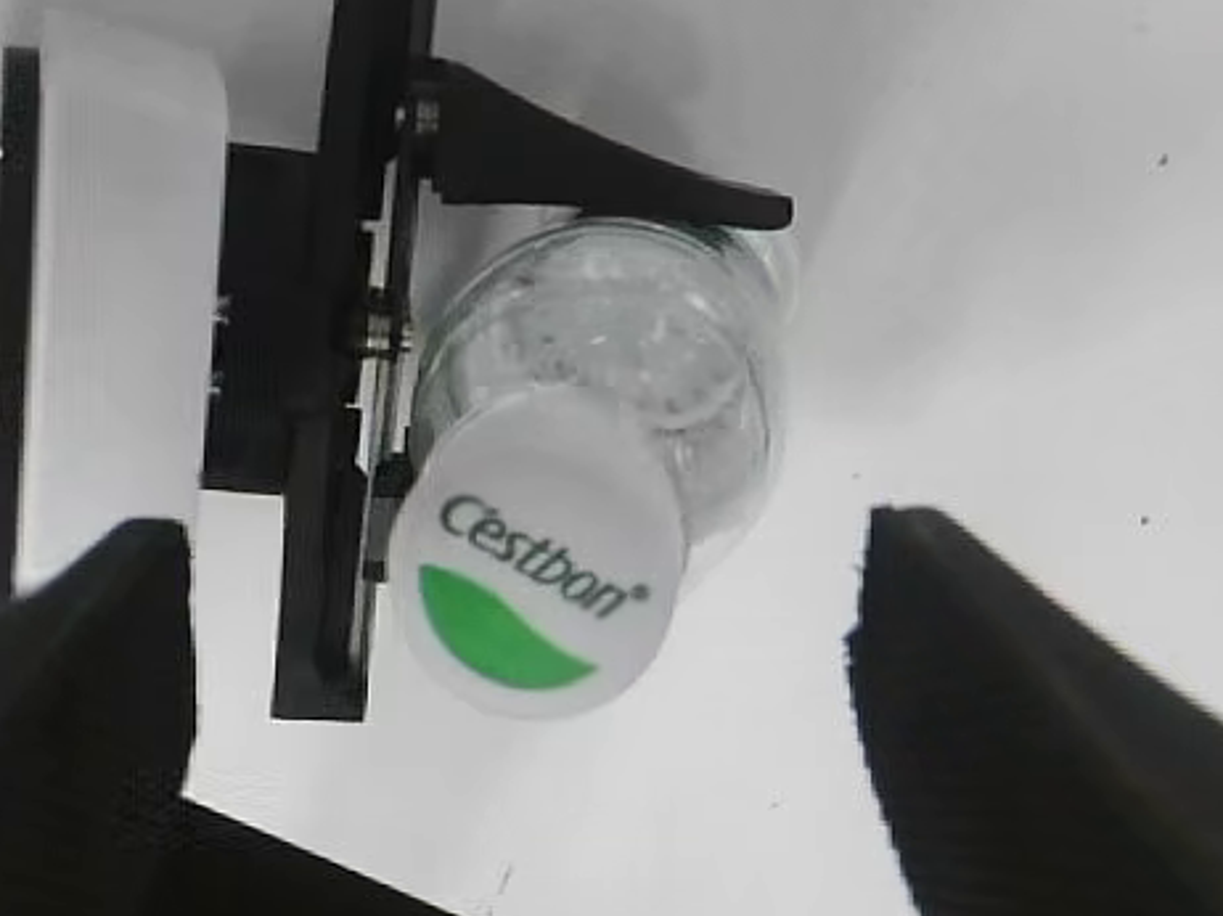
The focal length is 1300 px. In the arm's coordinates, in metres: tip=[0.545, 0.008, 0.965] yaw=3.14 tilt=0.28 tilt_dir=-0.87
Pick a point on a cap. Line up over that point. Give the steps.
Cap: pixel (530, 565)
Going straight down, the gripper lands at: (551, 554)
Offset right in the picture ~ -0.002 m
Offset up in the picture ~ -0.001 m
Picture right, in the arm's axes = (cos(yaw), sin(yaw)) = (cos(3.14), sin(3.14)) = (-1.000, 0.002)
Picture up, in the arm's axes = (-sin(yaw), cos(yaw)) = (-0.002, -1.000)
Move = offset right * picture right + offset up * picture up = -0.002 * (-1.000, 0.002) + (-0.001) * (-0.002, -1.000) = (0.002, 0.001) m
New position = tip + move = (0.545, 0.008) + (0.002, 0.001) = (0.547, 0.009) m
Length of the move = sqrt(0.002**2 + 0.001**2) = 0.002 m
Lined up to begin with (within 0.02 m)? 0.002 < 0.02, so yes
